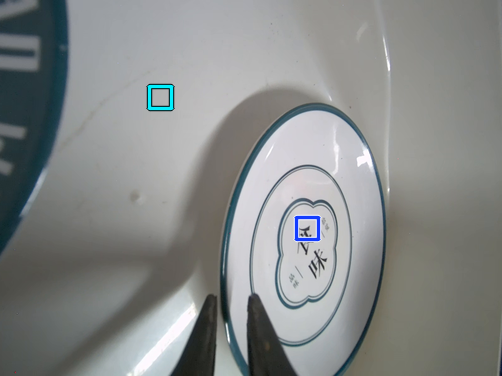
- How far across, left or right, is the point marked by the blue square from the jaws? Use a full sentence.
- The horizontal offset in the image from the tool tip to the point marked by the blue square is 2.2 inches to the right.
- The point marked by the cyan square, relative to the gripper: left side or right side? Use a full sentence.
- From the hand's current position, the point marked by the cyan square is to the left.
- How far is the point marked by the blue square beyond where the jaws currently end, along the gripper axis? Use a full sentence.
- In the gripper's forward direction, the gap from the tips to the point marked by the blue square measures 2.3 inches.
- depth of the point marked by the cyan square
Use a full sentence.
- Judging by eye, the point marked by the cyan square is 3.6 inches from the camera.
